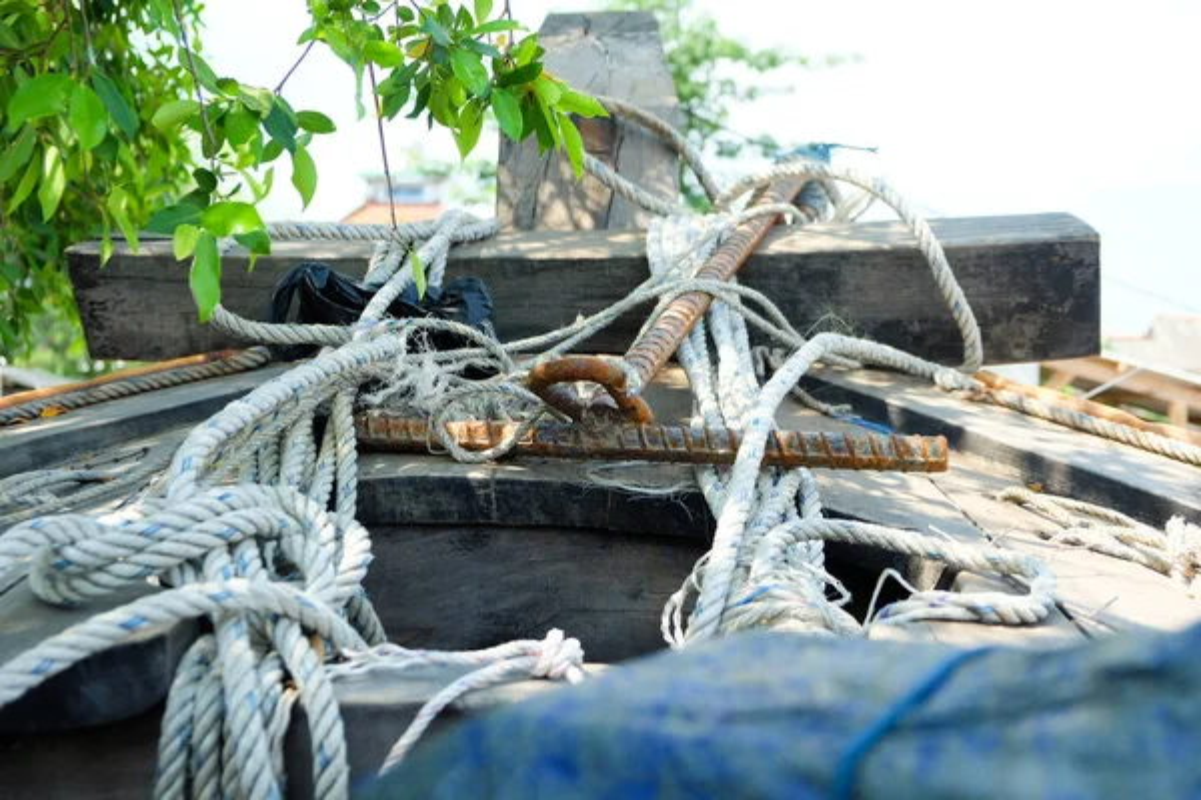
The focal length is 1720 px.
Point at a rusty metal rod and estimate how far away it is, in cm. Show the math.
Pixel: (663, 445)
Opposite edges: (355, 429), (943, 457)
Size in pixels = √((943 - 355)² + (457 - 429)²) = 589 px
Physical size ≈ 56.5 cm
Distance = focal length · physical size / size in pixels = 1720 · 56.5 / 589 = 165.0 cm
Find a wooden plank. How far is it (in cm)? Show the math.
Pixel: (605, 271)
Opposite edges: (77, 295), (1093, 279)
Size in pixels = √((1093 - 77)² + (295 - 279)²) = 1016 px
Physical size ≈ 131.4 cm
Distance = focal length · physical size / size in pixels = 1720 · 131.4 / 1016 = 222.4 cm
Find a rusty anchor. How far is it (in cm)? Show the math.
Pixel: (661, 327)
Opposite edges: (565, 413), (805, 181)
Size in pixels = √((805 - 565)² + (413 - 181)²) = 334 px
Physical size ≈ 34.8 cm
Distance = focal length · physical size / size in pixels = 1720 · 34.8 / 334 = 179.2 cm
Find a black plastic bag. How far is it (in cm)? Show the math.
Pixel: (355, 297)
Opposite edges: (271, 301), (493, 311)
Size in pixels = √((493 - 271)² + (311 - 301)²) = 222 px
Physical size ≈ 26.1 cm
Distance = focal length · physical size / size in pixels = 1720 · 26.1 / 222 = 202.2 cm
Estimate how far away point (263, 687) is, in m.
1.25
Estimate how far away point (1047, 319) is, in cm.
218.5
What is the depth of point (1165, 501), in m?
1.69
